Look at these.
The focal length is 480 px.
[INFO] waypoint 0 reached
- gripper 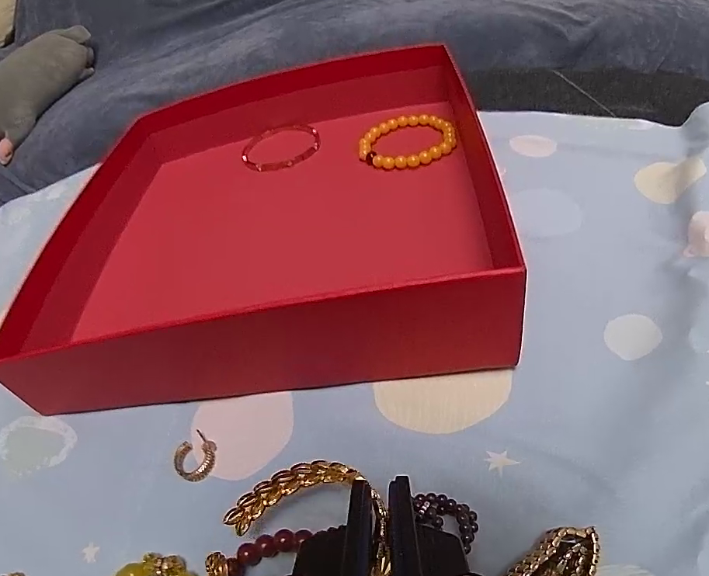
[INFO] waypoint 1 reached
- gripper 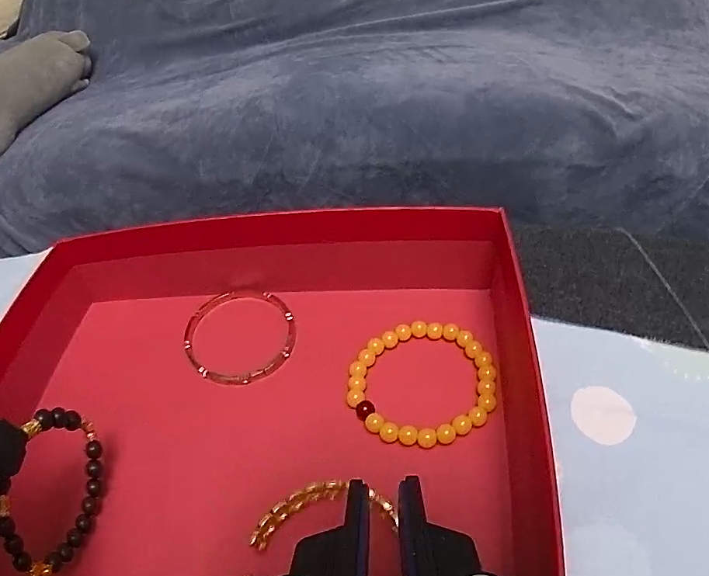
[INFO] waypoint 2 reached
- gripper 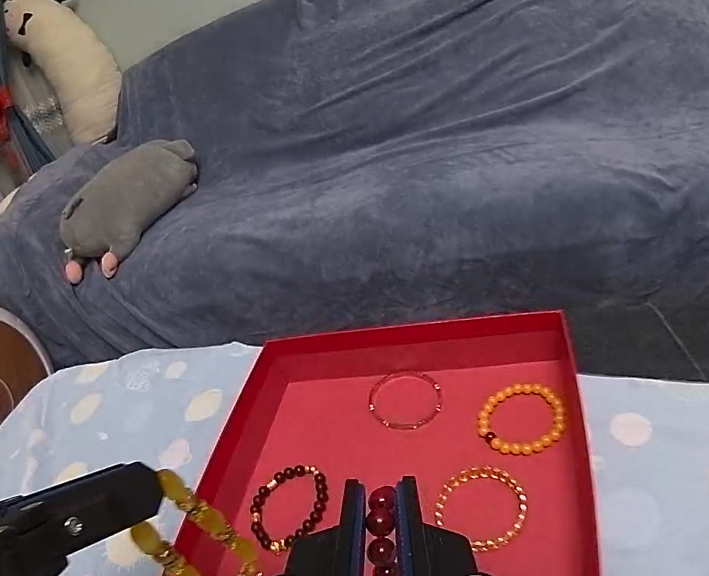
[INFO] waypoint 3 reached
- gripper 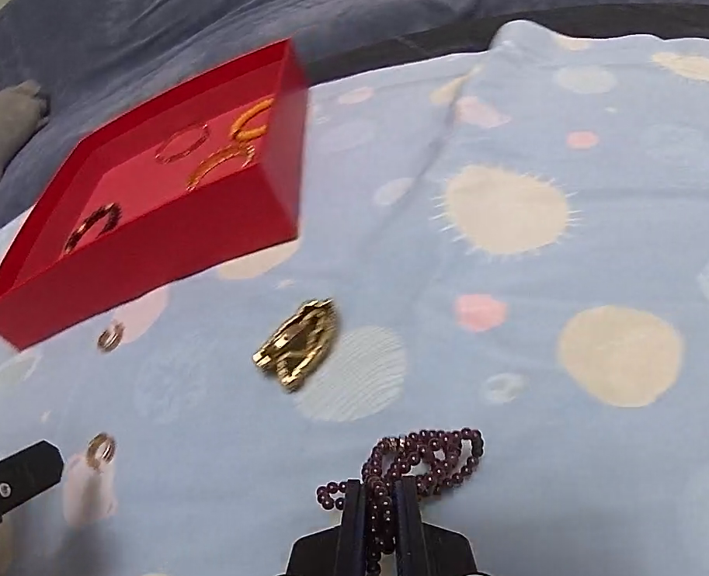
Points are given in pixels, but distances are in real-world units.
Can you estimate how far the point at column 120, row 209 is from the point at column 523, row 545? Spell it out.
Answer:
Thirty-nine centimetres.
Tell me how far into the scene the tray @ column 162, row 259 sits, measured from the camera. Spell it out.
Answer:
Twenty-six centimetres.
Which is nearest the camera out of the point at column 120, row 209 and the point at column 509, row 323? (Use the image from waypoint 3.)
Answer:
The point at column 509, row 323.
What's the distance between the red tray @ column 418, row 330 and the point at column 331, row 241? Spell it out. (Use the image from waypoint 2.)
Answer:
Fifty-three centimetres.
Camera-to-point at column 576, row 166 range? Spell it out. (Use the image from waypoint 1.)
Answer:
Sixty-three centimetres.
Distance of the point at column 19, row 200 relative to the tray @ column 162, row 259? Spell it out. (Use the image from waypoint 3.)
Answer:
Ninety-seven centimetres.
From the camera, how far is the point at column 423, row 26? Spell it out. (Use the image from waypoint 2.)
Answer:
One hundred eight centimetres.
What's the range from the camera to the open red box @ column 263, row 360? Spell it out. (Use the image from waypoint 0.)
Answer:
Seventeen centimetres.
